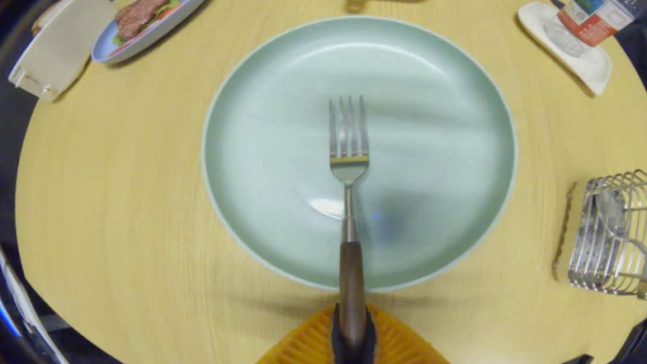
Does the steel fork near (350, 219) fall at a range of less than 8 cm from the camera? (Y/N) N
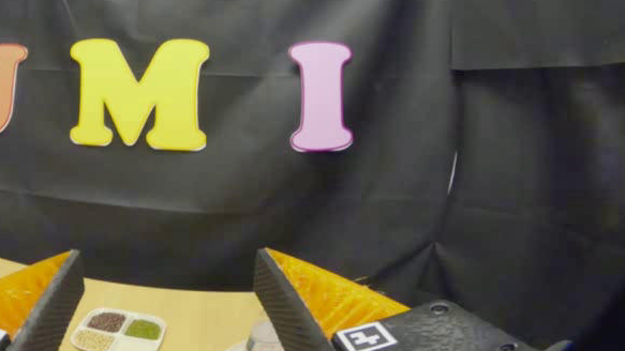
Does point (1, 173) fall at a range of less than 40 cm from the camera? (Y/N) N
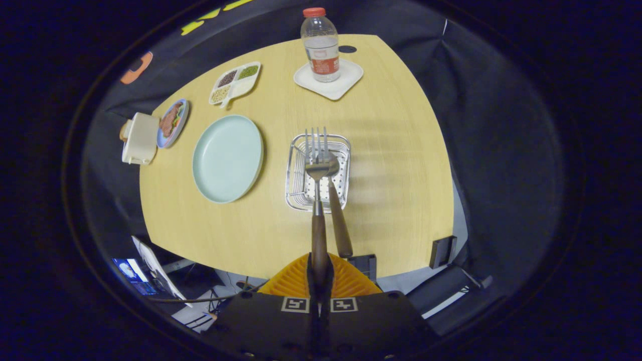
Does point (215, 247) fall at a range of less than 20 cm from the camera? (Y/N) N
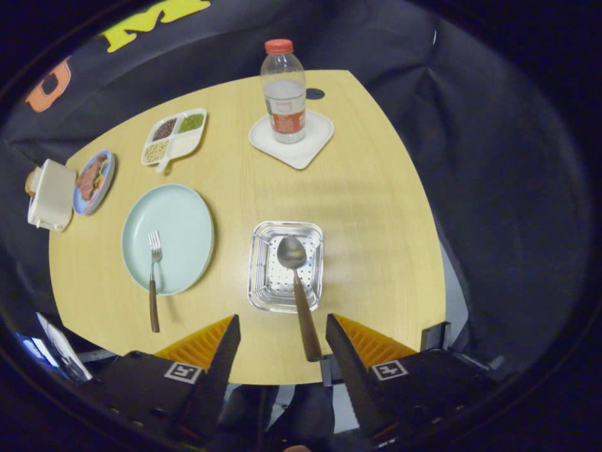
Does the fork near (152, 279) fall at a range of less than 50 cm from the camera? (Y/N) Y
